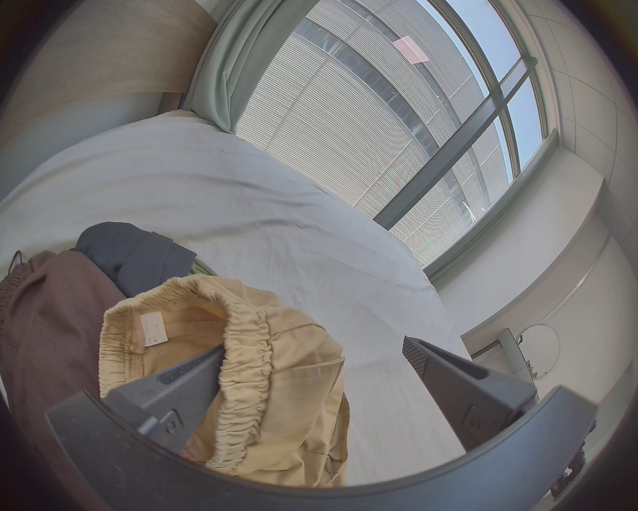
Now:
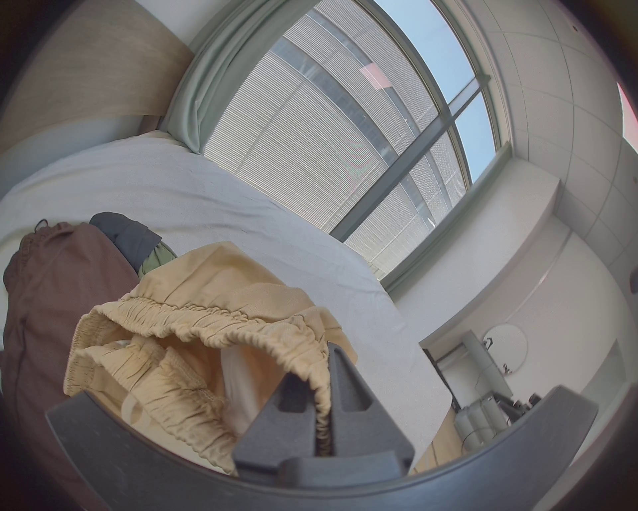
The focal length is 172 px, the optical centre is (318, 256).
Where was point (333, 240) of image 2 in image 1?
[381, 229]
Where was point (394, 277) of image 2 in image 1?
[435, 268]
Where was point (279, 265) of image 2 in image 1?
[345, 270]
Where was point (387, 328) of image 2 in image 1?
[443, 332]
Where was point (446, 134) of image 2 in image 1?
[496, 115]
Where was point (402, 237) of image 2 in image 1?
[448, 225]
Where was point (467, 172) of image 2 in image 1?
[516, 158]
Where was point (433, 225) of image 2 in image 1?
[479, 213]
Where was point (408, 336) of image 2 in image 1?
[457, 338]
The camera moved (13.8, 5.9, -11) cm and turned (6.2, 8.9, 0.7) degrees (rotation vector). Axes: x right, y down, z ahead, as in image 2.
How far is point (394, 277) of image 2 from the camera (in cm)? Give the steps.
Match in image 1: (435, 268)
Lens distortion: too large to triangulate
Depth ≈ 201.4 cm
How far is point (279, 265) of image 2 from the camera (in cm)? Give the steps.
Match in image 1: (345, 270)
Lens distortion: small
With the camera's turn undone = (345, 270) rotated by (-6.2, -8.9, -0.7) degrees = (319, 289)
Parallax in x = 319 - 279 = 40 px
Pixels from centre = 319 - 318 = 1 px
Depth = (focal length · move right - pixels from centre · move ahead) / parallax = (172 · 13.8 - 1 · (-11)) / 40 = (2373.6 - (-11)) / 40 = 2384.6 / 40 = 59.6 cm
